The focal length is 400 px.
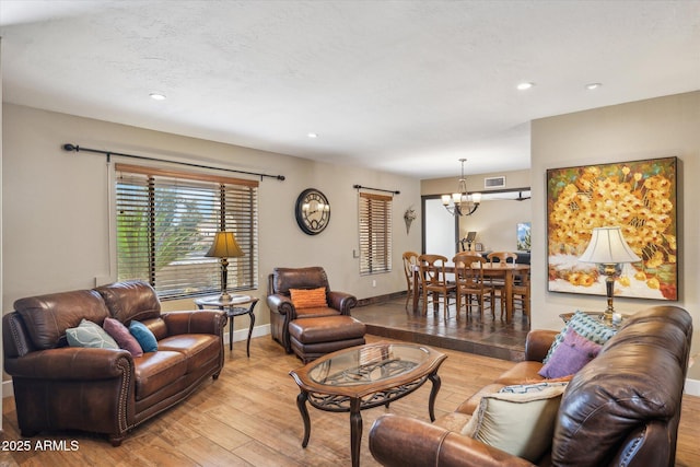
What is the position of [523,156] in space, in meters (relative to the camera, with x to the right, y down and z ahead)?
(2.63, -1.16, 6.03)

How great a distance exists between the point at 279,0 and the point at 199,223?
3.26 meters

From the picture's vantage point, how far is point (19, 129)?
3434 mm

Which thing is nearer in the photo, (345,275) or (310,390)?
(310,390)

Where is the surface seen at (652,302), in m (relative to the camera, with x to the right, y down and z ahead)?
(2.65, 0.60, 3.48)

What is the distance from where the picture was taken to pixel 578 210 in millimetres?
3793

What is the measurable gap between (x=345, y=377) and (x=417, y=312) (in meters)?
3.93

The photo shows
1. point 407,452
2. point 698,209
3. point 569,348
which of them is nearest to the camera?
point 407,452

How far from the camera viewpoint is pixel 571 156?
387 centimetres

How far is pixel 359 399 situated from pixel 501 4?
7.27ft

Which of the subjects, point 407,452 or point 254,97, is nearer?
point 407,452

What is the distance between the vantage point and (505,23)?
7.32 feet

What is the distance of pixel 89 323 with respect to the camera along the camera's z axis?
2.95m

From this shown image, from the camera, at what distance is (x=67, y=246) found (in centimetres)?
368

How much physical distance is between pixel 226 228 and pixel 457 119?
9.94 feet

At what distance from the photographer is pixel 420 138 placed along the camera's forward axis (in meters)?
4.89

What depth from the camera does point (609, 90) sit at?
3.26 metres

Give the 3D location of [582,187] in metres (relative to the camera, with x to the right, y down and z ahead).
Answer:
(2.20, -0.43, 3.76)

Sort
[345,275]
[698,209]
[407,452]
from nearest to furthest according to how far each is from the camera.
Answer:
1. [407,452]
2. [698,209]
3. [345,275]

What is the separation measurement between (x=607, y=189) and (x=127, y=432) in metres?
4.32

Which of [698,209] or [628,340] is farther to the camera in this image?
[698,209]

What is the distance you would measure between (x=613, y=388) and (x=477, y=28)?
78.6 inches

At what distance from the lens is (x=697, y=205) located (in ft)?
10.8
